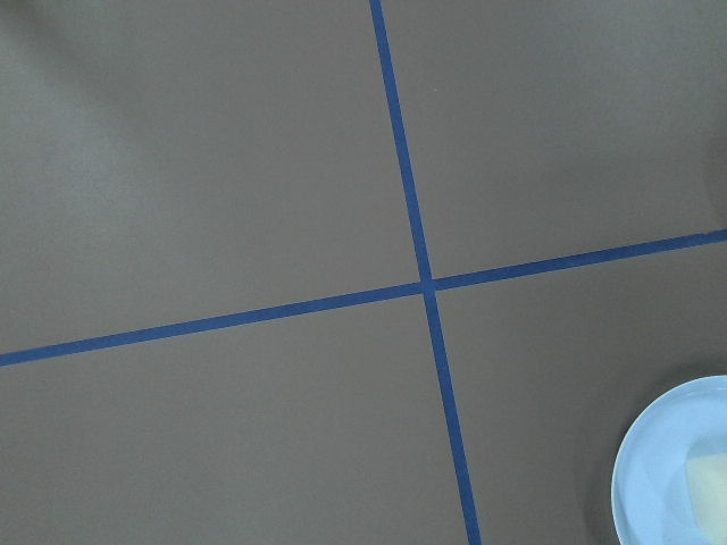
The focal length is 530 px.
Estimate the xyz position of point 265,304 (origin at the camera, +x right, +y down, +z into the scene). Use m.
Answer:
(-0.083, 0.025, 0.445)

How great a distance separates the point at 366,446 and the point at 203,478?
0.441ft

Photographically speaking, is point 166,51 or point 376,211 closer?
point 376,211

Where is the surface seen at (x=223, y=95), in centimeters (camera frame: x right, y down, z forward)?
(-12.6, -16.1, 47.2)

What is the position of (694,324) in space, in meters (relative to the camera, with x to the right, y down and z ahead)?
(0.267, 0.039, 0.426)

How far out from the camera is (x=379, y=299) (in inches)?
17.36

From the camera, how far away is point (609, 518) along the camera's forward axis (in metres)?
0.408

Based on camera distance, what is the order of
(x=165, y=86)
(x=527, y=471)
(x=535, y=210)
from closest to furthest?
(x=527, y=471)
(x=535, y=210)
(x=165, y=86)

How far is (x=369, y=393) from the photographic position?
16.96 inches

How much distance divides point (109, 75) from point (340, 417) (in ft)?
1.212

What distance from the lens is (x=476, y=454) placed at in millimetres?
420

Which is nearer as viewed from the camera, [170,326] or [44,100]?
[170,326]

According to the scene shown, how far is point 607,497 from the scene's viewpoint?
0.411m

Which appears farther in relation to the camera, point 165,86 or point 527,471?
point 165,86

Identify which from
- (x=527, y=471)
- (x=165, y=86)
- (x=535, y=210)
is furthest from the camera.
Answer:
(x=165, y=86)

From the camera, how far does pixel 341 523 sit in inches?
16.45

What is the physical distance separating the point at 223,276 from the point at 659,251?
1.195 ft

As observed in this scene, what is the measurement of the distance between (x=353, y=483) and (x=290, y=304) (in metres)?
0.153

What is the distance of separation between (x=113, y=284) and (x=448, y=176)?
0.991 feet

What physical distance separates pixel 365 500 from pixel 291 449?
7.1 centimetres

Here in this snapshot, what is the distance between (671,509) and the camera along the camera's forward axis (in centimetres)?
40.3

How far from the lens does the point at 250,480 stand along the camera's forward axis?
0.426 m

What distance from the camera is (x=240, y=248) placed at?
453mm
